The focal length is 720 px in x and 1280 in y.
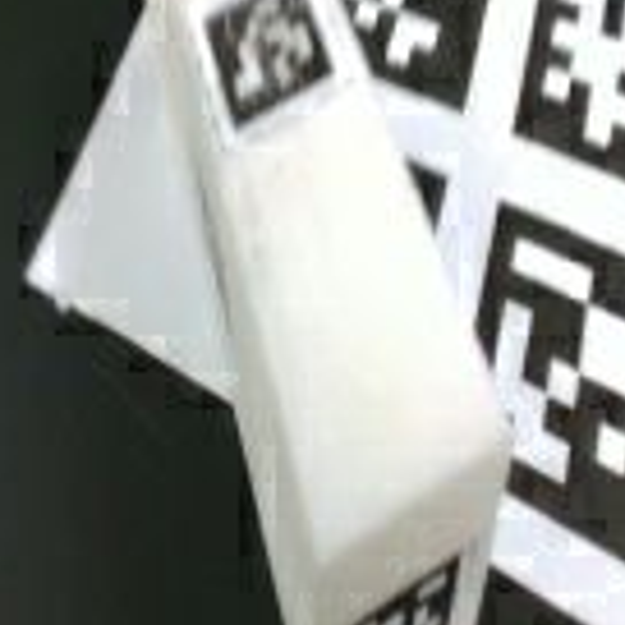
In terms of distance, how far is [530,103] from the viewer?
0.212 metres

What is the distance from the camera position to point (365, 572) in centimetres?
11.1

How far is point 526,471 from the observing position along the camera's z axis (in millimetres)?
172

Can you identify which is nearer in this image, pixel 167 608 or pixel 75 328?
pixel 167 608

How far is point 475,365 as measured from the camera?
114 millimetres

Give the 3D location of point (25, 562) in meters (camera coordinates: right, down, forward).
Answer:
(-0.067, 0.033, 0.164)

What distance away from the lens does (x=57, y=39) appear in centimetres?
22.7

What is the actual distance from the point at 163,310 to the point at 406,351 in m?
0.092

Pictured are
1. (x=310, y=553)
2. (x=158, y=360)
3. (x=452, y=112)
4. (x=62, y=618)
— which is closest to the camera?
(x=310, y=553)

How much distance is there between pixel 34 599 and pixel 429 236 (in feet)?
0.332

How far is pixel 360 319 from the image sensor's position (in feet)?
0.385

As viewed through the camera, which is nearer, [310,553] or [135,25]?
[310,553]

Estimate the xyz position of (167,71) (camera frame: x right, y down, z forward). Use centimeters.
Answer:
(-3.8, -3.6, 19.0)

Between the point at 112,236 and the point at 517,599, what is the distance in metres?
0.116

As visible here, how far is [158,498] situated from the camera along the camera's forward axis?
0.170 metres

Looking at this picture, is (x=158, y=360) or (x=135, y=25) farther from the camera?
(x=135, y=25)

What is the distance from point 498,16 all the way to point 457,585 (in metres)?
0.127

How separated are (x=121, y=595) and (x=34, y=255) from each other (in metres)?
0.067

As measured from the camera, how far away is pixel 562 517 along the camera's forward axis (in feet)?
0.550

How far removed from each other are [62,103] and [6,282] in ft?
0.131

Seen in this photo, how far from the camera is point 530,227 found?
0.197m

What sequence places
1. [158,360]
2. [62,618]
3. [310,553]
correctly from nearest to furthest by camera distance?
1. [310,553]
2. [62,618]
3. [158,360]

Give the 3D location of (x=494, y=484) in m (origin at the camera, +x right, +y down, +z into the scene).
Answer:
(0.028, 0.015, 0.115)
